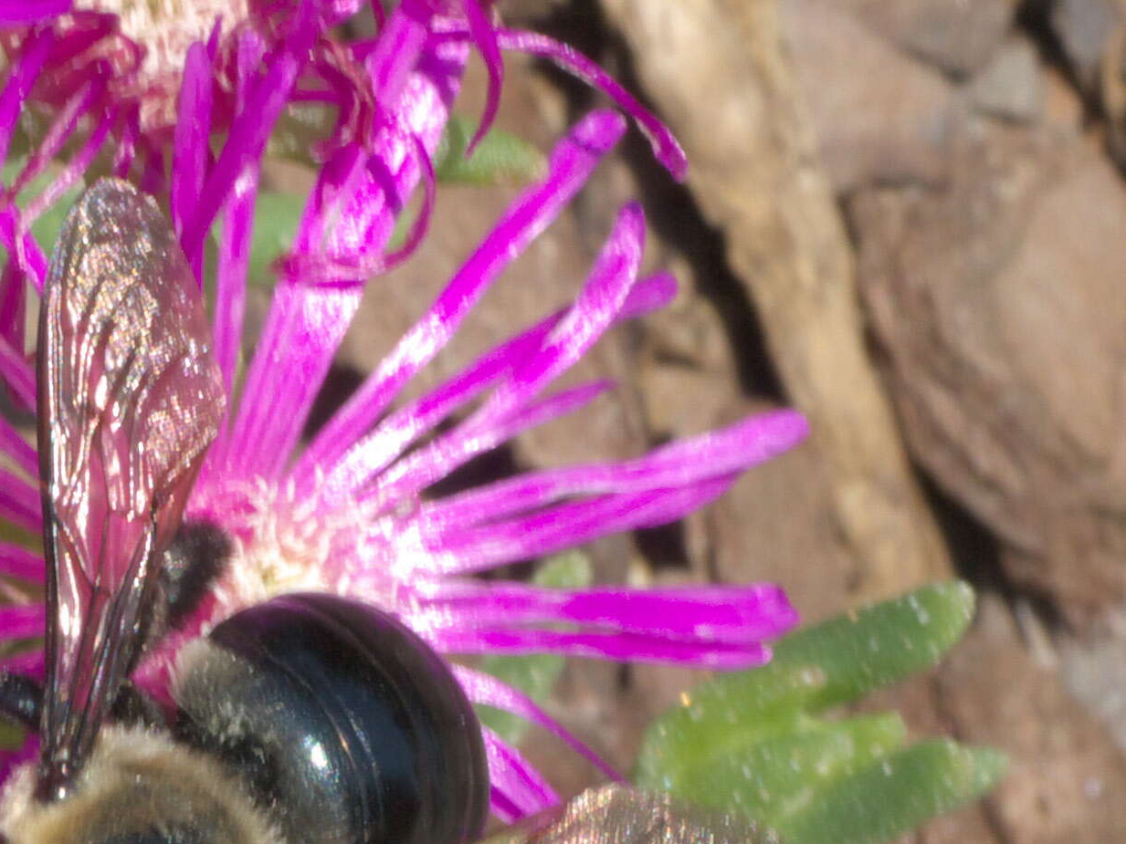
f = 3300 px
**Question:** I want the one farther from the camera, the eastern carpenter bee or the fleshy green leaf at pixel (818, 753).
**Answer:** The fleshy green leaf

